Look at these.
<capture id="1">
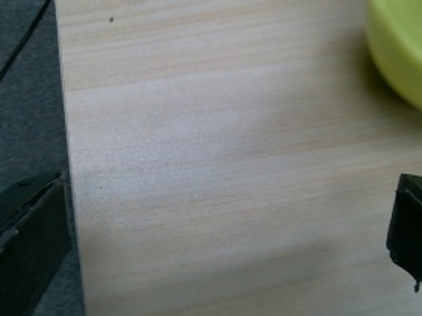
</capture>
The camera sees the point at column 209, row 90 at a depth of 13.2 centimetres.
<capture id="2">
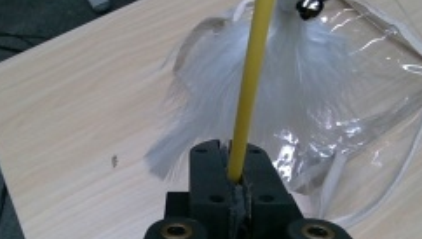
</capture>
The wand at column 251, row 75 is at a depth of 8.9 centimetres.
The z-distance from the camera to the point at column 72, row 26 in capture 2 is 144.3 centimetres.
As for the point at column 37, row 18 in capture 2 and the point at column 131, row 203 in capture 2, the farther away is the point at column 37, row 18 in capture 2.
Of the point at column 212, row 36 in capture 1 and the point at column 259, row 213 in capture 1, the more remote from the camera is the point at column 212, row 36 in capture 1.
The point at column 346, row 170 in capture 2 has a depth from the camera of 37.7 centimetres.
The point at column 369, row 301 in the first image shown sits 10.9 centimetres from the camera.
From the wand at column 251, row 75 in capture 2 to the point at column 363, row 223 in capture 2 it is 30.9 centimetres.
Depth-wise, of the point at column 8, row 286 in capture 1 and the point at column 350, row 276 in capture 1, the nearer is the point at column 8, row 286 in capture 1.
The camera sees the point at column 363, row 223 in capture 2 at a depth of 34.8 centimetres.
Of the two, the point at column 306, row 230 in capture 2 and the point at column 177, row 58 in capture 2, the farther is the point at column 177, row 58 in capture 2.
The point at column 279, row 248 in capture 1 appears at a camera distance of 11.2 centimetres.
